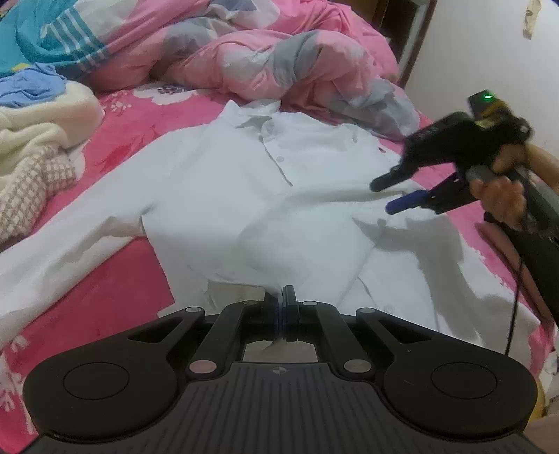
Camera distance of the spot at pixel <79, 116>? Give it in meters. 0.281 meters
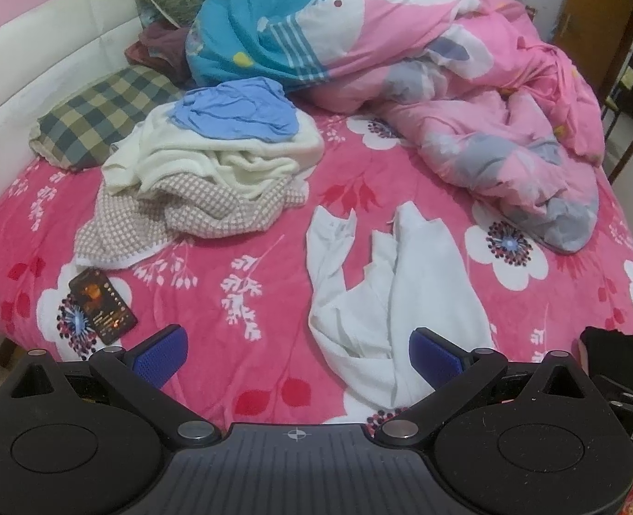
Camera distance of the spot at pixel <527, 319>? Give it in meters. 0.596 meters
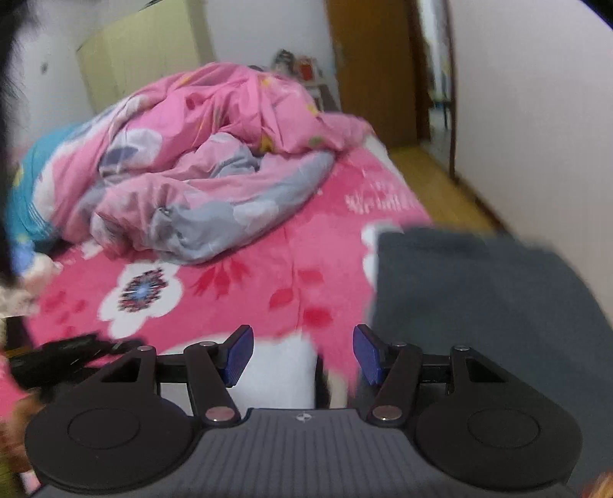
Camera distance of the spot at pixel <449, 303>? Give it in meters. 0.166 meters
